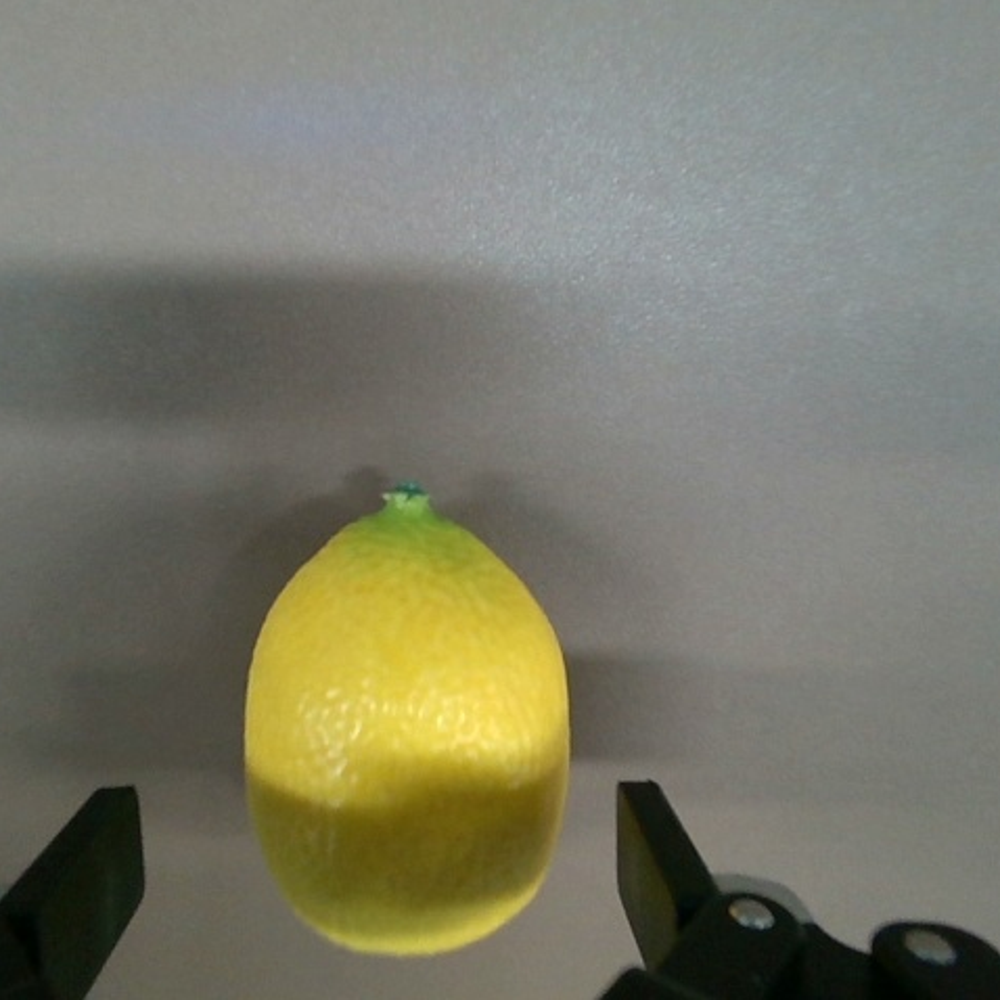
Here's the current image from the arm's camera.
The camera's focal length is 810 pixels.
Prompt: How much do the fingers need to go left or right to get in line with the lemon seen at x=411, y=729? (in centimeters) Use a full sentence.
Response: The side-to-side move that centers the gripper on the lemon seen at x=411, y=729 is 0.7 centimetres right.

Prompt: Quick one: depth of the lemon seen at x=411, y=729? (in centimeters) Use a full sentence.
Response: The z-distance from the camera to the lemon seen at x=411, y=729 is 13.2 centimetres.

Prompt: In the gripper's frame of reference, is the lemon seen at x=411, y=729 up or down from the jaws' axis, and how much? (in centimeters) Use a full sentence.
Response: In the tool frame, the up-or-down offset from the tool line to the lemon seen at x=411, y=729 is 2.6 centimetres up.

